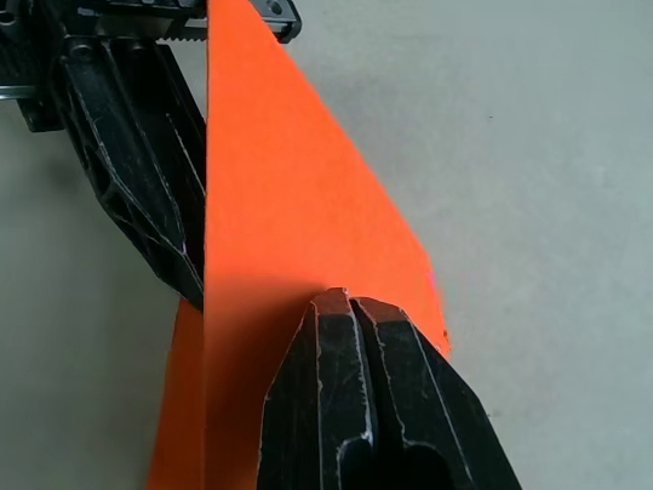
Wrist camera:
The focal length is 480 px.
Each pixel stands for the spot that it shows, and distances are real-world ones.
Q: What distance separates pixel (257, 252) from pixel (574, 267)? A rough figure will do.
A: 0.11 m
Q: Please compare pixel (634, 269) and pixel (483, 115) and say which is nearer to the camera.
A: Pixel (634, 269)
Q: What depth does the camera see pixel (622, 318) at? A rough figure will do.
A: 0.14 m
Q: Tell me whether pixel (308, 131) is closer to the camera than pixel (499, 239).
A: Yes
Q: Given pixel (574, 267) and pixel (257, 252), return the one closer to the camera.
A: Pixel (257, 252)
